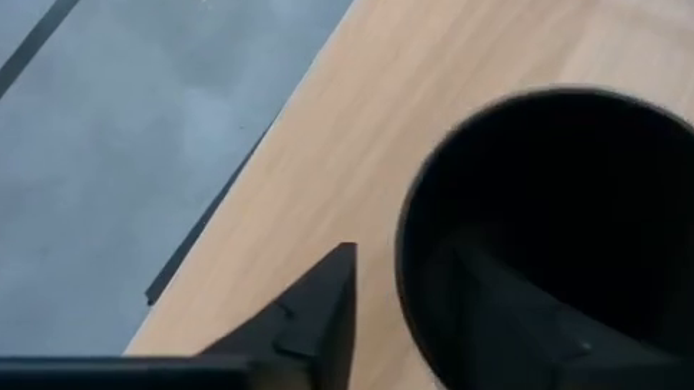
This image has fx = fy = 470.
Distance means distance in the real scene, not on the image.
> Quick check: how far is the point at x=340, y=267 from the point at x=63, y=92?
1605mm.
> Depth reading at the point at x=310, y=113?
247mm.
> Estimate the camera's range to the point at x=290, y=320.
69mm.
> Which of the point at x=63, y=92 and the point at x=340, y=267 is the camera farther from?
The point at x=63, y=92.
